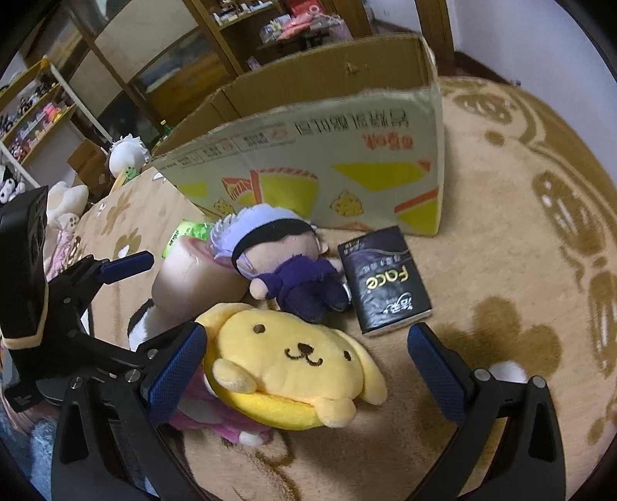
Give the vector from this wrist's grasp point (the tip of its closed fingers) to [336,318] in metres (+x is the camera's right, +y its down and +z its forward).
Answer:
(0.018, 0.006, 0.027)

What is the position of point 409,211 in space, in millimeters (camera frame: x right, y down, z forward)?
(64, -28, 139)

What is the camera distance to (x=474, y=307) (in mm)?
125

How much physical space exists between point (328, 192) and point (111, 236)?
53.9 centimetres

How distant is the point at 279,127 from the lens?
0.110 m

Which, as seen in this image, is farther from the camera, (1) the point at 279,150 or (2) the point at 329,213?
(2) the point at 329,213

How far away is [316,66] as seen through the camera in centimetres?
18.1

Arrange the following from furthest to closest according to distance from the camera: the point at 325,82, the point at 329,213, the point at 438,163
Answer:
1. the point at 325,82
2. the point at 329,213
3. the point at 438,163

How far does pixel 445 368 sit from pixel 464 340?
0.230 feet

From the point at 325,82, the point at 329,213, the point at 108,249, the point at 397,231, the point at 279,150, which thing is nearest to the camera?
the point at 279,150

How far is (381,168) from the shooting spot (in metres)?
0.116

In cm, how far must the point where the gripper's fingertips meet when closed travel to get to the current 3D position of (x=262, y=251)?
5.4

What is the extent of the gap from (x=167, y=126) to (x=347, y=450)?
4.773 feet

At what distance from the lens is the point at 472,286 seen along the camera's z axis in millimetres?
131

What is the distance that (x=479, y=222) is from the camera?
0.478 feet

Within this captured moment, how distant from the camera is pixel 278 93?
0.732ft

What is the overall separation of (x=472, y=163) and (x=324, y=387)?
215mm

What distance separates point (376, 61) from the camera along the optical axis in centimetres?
15.7

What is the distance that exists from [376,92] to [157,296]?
0.579ft

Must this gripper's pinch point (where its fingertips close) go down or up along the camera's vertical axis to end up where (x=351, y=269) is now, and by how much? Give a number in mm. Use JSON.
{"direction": "up", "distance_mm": 28}

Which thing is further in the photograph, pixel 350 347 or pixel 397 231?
pixel 397 231

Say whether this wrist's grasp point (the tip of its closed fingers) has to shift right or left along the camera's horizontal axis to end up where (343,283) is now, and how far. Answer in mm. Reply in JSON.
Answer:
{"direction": "right", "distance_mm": 21}

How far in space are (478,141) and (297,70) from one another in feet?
0.655

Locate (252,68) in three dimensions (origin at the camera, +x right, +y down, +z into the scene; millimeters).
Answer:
(-319, -1081, 1030)

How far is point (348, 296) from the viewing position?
140 mm

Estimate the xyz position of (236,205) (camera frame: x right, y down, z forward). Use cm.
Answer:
(-6.5, -4.5, 20.7)

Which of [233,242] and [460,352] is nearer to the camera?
[460,352]
